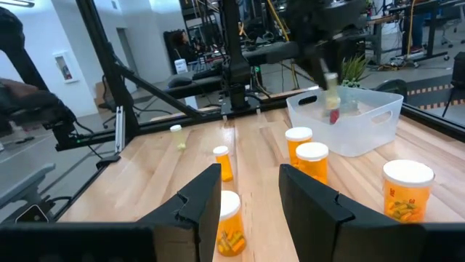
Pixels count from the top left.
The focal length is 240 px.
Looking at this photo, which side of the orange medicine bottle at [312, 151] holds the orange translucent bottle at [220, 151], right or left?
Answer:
Left.
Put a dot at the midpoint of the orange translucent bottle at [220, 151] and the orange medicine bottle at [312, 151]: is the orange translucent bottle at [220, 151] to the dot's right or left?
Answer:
Left.
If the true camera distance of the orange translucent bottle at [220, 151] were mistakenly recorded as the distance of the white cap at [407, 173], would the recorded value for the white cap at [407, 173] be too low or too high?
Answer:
Too high.
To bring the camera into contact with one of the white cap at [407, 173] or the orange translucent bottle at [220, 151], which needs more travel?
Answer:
The orange translucent bottle.
